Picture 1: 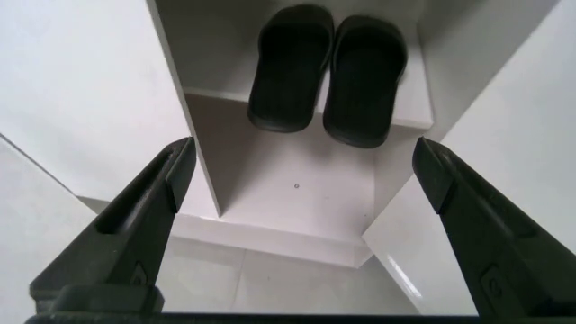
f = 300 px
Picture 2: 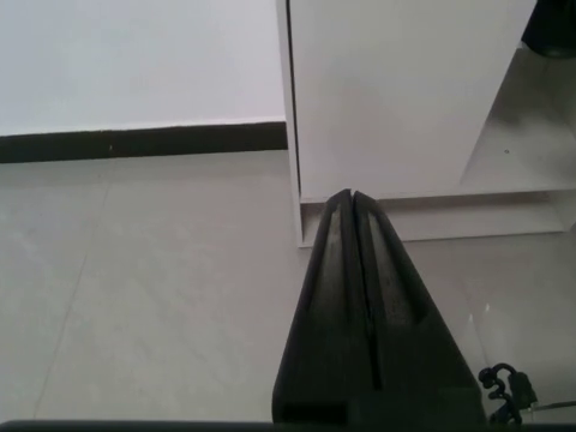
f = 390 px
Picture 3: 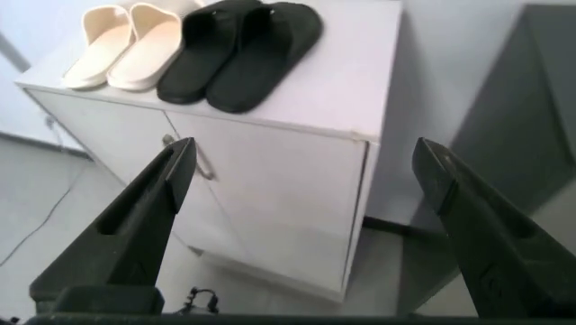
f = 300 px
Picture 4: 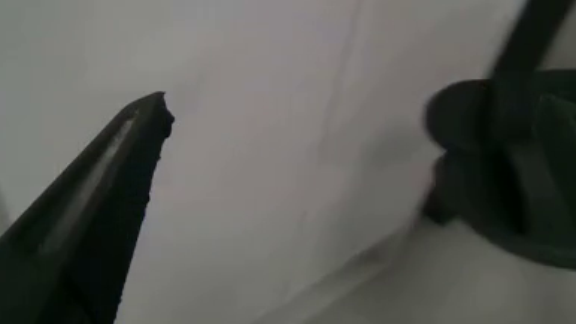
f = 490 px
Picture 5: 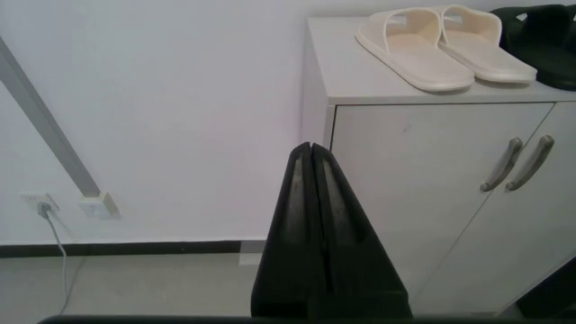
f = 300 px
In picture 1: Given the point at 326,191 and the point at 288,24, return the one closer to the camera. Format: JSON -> {"value": "point at 288,24"}
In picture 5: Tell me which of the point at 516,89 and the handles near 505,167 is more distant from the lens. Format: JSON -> {"value": "handles near 505,167"}
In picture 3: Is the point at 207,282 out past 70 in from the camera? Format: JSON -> {"value": false}
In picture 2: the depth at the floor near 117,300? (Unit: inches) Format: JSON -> {"value_in": 22.8}
